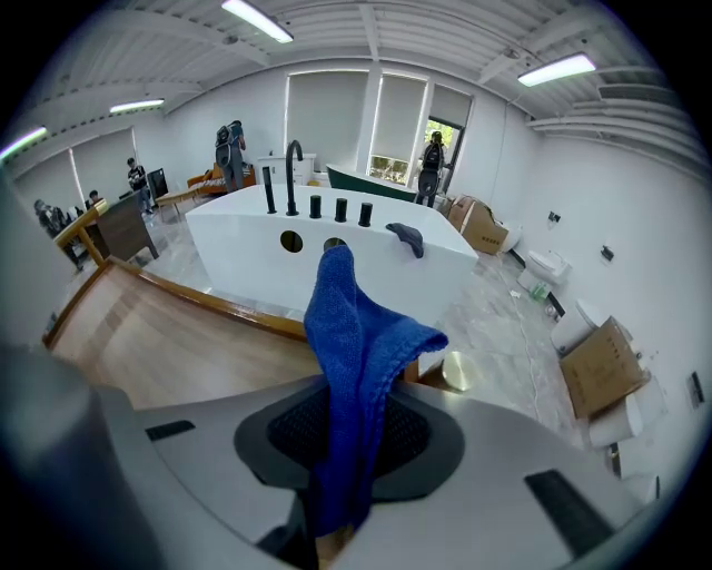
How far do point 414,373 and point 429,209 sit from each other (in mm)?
1247

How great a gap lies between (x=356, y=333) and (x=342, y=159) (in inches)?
153.48

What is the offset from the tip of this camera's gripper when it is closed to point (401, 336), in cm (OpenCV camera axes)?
(3.6, -2.8, -1.1)

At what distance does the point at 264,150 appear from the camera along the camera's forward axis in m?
2.65

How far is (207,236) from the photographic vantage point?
0.73 m

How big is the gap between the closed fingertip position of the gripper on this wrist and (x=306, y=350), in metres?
0.04

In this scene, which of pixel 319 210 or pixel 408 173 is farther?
pixel 408 173

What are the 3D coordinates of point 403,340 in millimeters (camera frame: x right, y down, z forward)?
(30, 26, 93)

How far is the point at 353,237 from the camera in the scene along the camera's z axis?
2.111 ft

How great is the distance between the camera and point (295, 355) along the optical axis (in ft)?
0.42

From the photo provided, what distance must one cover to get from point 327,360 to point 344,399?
24 mm

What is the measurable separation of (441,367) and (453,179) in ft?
12.58

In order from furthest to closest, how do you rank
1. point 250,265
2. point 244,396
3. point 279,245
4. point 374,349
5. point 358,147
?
point 358,147 → point 250,265 → point 279,245 → point 374,349 → point 244,396

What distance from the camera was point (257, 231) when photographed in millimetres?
681

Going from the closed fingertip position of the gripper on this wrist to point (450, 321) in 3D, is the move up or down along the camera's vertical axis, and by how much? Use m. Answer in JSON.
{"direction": "down", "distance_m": 0.142}

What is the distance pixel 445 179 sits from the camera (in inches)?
108.54

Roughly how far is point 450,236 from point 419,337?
80.4 cm

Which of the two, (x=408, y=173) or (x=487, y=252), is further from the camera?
(x=408, y=173)

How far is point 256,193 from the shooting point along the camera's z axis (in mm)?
925

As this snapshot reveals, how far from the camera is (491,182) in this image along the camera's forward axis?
2.33 metres

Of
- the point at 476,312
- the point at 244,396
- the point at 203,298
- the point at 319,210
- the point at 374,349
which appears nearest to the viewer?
the point at 244,396

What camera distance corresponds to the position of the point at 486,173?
7.442 ft

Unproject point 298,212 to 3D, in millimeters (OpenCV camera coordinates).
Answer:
(-226, -350, 660)

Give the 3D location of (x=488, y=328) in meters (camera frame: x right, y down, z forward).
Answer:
(1.068, 0.271, 1.090)

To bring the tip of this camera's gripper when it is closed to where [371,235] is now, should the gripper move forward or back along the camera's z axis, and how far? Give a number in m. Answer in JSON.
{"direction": "forward", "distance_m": 0.517}

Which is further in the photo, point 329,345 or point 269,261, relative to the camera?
point 269,261

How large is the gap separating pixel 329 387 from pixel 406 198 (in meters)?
2.31
